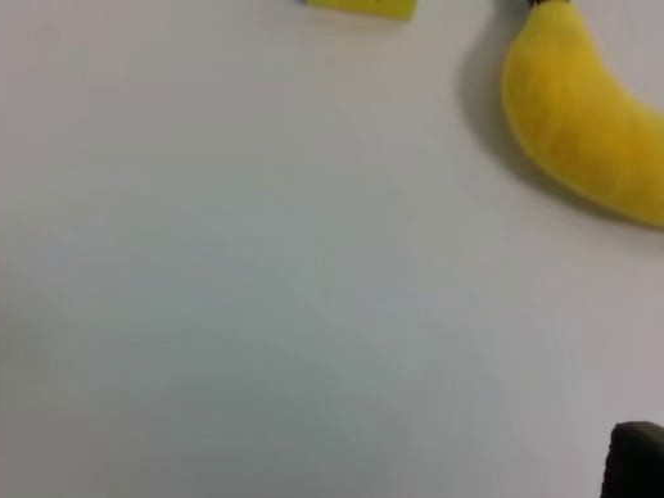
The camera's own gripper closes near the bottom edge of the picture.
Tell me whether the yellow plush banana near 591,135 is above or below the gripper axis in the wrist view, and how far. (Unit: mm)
up by 5 mm
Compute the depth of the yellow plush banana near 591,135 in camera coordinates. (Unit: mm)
345 mm
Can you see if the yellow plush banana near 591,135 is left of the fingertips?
no
